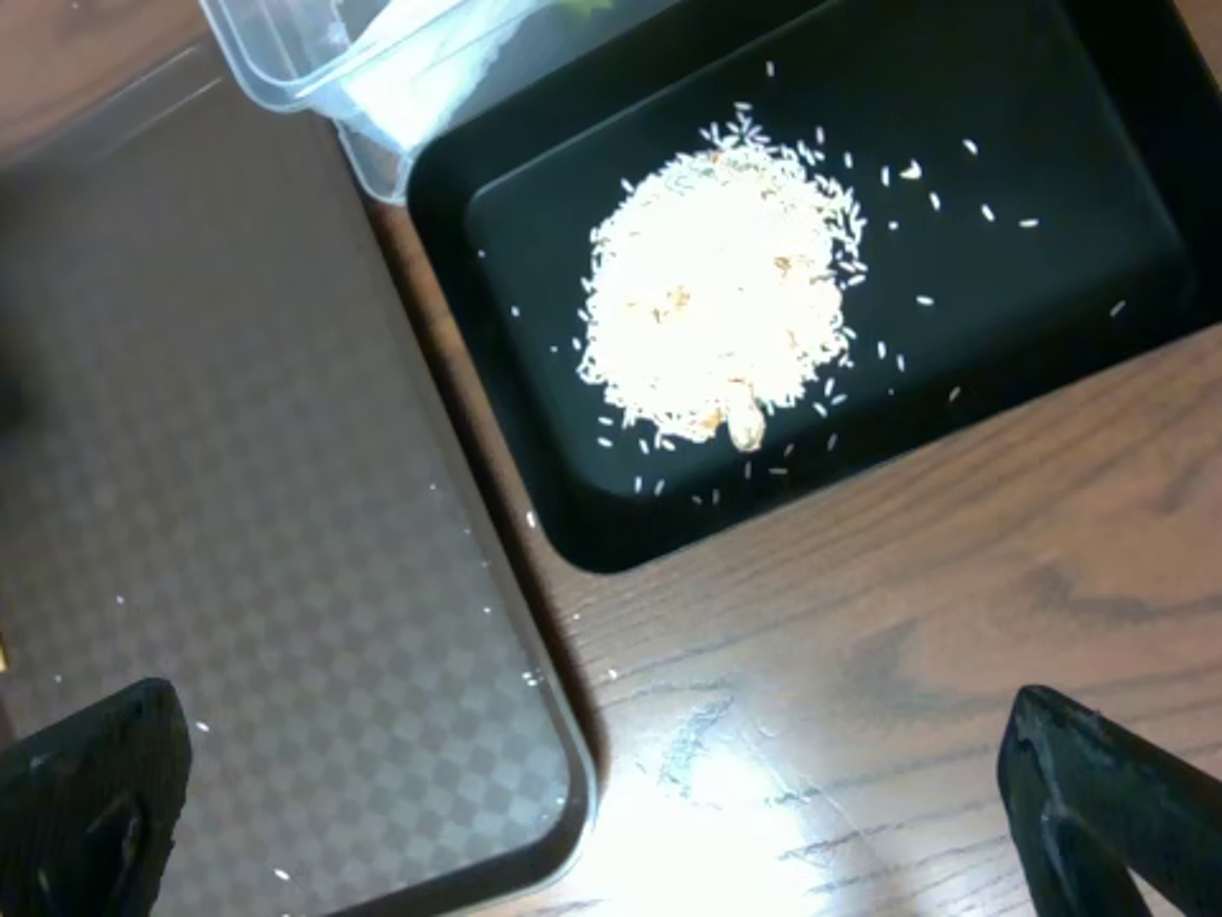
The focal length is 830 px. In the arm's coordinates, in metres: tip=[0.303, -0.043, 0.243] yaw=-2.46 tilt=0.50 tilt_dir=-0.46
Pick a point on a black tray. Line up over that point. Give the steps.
Black tray: pixel (1067, 80)
Going straight down, the gripper lands at: (720, 553)
Gap right in the picture ≈ 0.129 m
Gap up in the picture ≈ 0.183 m
Picture right, in the arm's axes = (cos(yaw), sin(yaw)) = (cos(-2.46), sin(-2.46)) = (-0.777, -0.630)
Picture up, in the arm's axes = (-sin(yaw), cos(yaw)) = (0.630, -0.777)
Move = gap right · picture right + gap up · picture up = 0.129 · (-0.777, -0.630) + 0.183 · (0.630, -0.777) = (0.015, -0.223) m
New position = tip + move = (0.303, -0.043) + (0.015, -0.223) = (0.318, -0.266) m
Distance to move = √(0.015² + (-0.223)²) = 0.224 m
Lined up already (within 0.02 m)? 0.224 ≥ 0.02, so no
